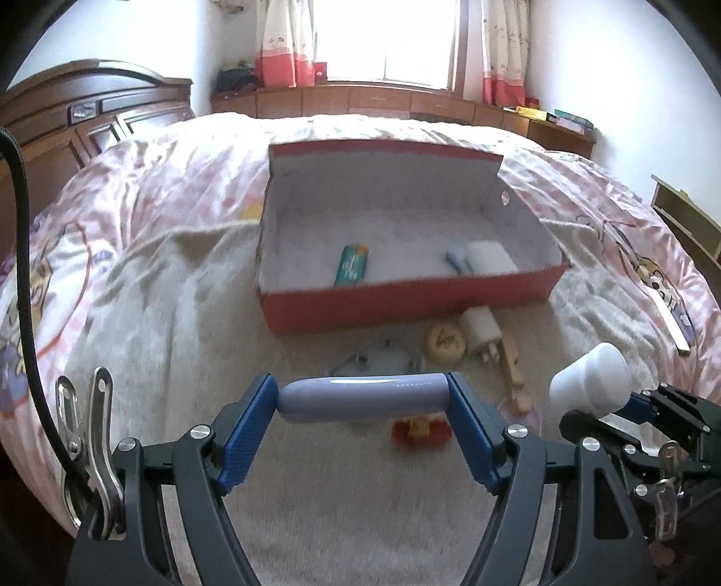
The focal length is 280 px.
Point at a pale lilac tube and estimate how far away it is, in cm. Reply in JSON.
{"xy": [360, 399], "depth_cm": 9.9}
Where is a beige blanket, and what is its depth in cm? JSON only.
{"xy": [180, 361], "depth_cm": 17.8}
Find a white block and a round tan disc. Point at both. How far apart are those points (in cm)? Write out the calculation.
White block: at (489, 258), depth ≈ 22.6 cm
Round tan disc: at (446, 345), depth ≈ 19.6 cm
Gap in the image plane ≈ 8.7 cm
Depth gap = 22.6 - 19.6 = 3.0 cm
Distance = √(gap in the image plane² + depth gap²) = √(8.7² + 3.0²) = 9.2 cm
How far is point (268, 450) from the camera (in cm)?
15.1
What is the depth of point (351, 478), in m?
0.144
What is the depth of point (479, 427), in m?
0.078
